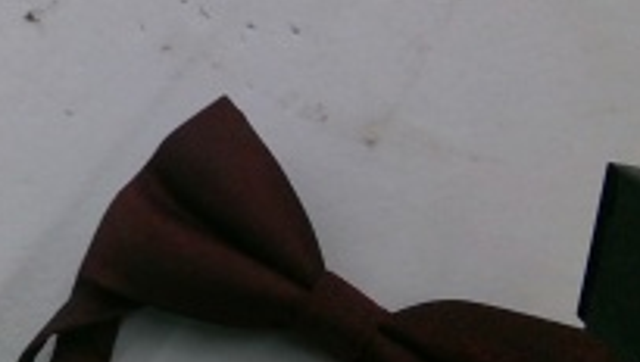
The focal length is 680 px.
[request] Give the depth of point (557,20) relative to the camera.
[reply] Looks like 221 millimetres.
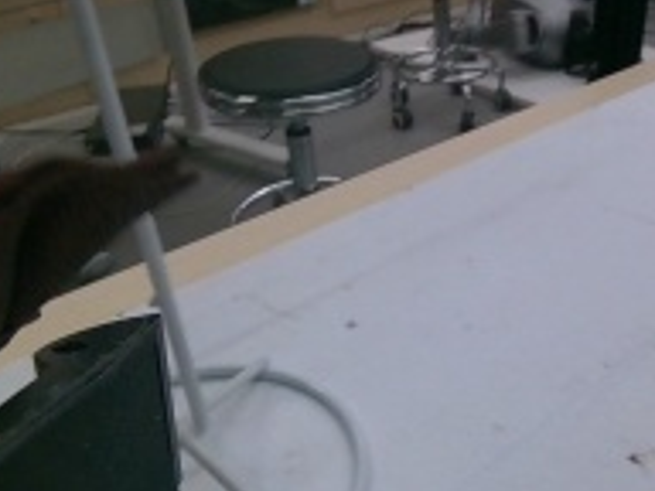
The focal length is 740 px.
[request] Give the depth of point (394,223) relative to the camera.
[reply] Looks like 462 millimetres.
